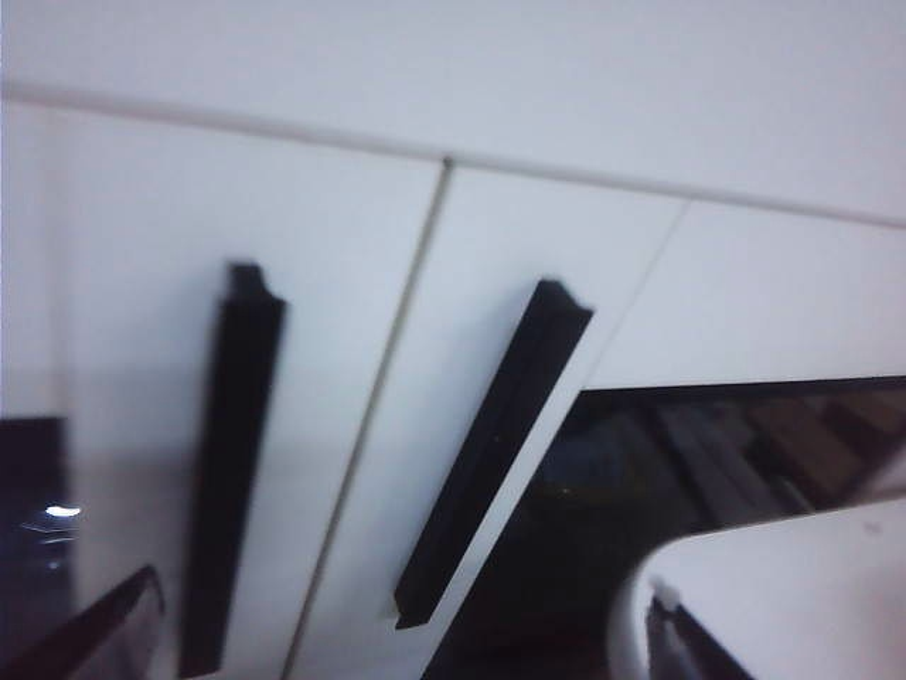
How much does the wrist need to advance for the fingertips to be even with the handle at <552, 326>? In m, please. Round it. 0.08
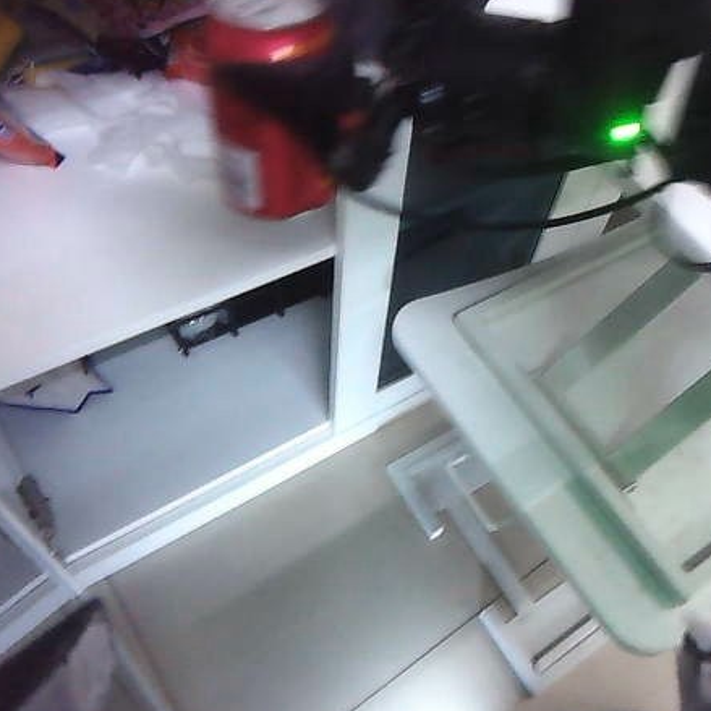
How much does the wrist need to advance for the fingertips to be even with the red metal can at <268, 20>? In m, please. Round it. 0.27
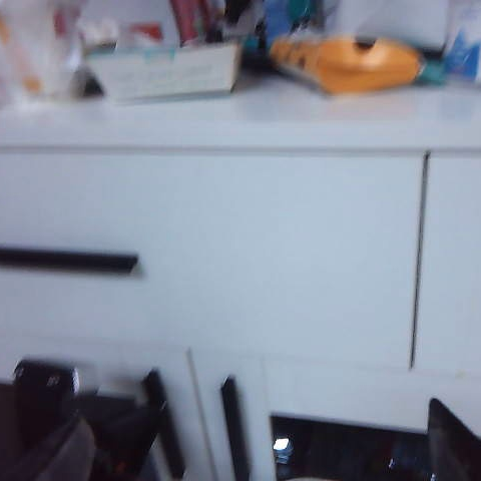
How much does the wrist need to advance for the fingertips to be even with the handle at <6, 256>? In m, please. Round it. 0.25
